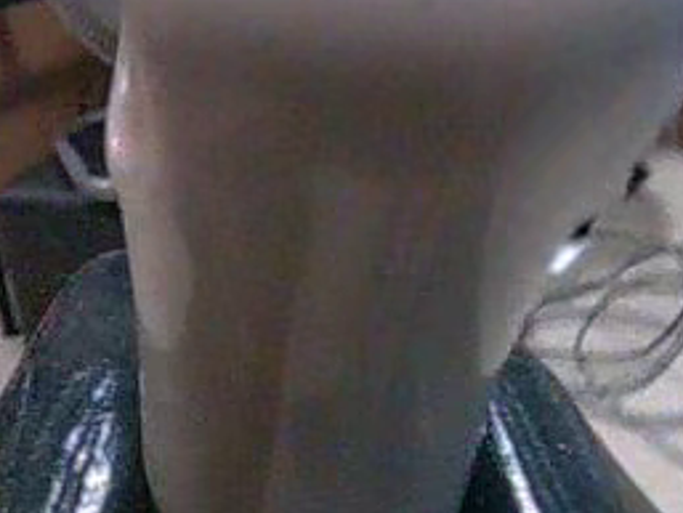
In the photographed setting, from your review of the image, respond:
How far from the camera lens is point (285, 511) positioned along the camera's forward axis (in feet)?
0.196

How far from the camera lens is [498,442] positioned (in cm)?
7.1

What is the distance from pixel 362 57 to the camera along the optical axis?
0.185 feet

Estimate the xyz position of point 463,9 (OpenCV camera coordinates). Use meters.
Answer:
(0.006, -0.013, 0.056)

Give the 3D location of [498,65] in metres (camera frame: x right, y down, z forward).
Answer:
(0.008, -0.010, 0.058)

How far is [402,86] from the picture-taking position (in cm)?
5.7

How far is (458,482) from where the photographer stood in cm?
6.4

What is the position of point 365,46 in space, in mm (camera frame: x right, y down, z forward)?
(1, -11, 56)

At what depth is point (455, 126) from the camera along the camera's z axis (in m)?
0.059

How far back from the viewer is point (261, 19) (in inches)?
2.21

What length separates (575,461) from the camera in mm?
70

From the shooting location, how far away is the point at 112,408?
6.5cm
